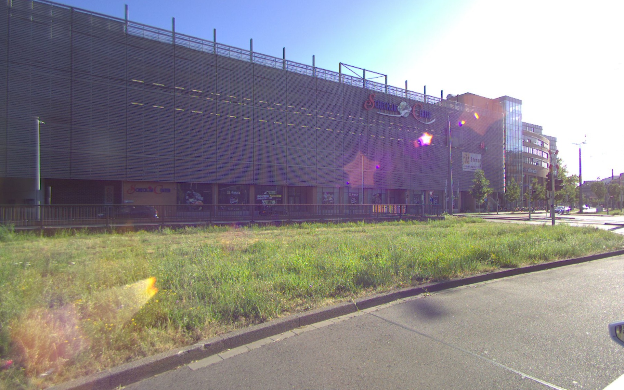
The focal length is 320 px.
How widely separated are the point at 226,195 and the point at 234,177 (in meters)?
2.71

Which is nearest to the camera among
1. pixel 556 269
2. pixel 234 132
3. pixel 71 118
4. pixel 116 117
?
pixel 556 269

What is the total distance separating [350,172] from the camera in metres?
56.3

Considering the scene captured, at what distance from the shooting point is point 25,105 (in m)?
34.1

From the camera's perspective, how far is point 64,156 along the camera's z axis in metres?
35.7

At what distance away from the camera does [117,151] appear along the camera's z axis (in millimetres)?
38278

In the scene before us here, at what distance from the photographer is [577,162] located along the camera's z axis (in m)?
57.5

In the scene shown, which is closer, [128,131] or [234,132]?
[128,131]

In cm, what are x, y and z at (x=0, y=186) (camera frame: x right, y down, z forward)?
(-4093, -137, 4179)

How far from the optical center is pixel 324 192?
53.8 metres

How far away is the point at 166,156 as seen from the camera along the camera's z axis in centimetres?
4103

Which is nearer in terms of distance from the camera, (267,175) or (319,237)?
(319,237)

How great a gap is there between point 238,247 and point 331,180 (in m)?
44.5

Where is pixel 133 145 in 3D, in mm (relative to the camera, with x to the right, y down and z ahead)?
(-22096, -6046, 39125)

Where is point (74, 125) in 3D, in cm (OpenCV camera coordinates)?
(-2725, -782, 3640)

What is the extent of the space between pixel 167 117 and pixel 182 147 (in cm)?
406

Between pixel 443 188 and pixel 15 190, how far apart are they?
224ft

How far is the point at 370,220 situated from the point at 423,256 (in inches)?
637

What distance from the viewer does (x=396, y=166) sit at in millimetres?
62006

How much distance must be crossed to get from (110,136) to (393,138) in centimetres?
4558

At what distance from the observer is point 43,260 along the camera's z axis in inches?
298

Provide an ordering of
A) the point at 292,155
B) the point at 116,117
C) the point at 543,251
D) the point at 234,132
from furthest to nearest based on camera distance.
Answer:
the point at 292,155 → the point at 234,132 → the point at 116,117 → the point at 543,251

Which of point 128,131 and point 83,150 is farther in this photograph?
point 128,131
